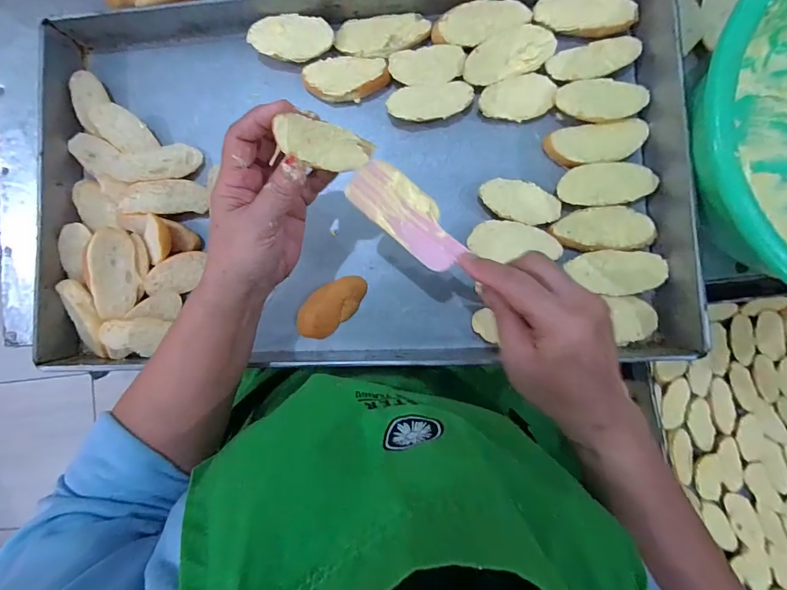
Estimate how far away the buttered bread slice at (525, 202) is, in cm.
38.6
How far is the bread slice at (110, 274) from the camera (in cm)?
39.4
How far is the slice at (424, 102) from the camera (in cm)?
39.6
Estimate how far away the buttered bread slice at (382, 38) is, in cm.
40.3
